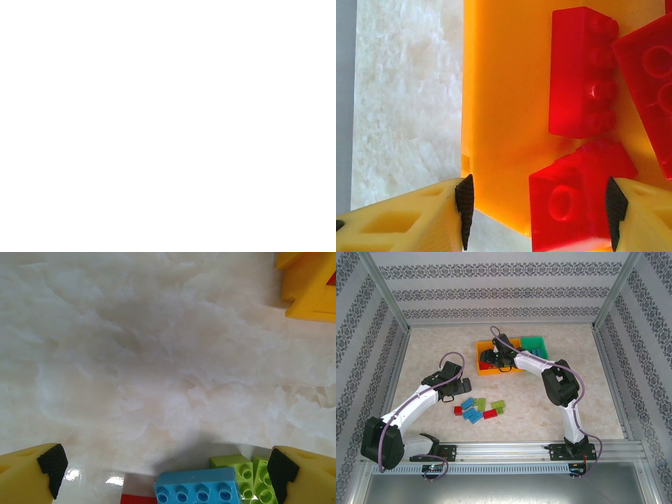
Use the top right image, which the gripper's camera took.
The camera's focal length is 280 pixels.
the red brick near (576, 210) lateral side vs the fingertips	Right
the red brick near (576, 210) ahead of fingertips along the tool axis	0.4 inches
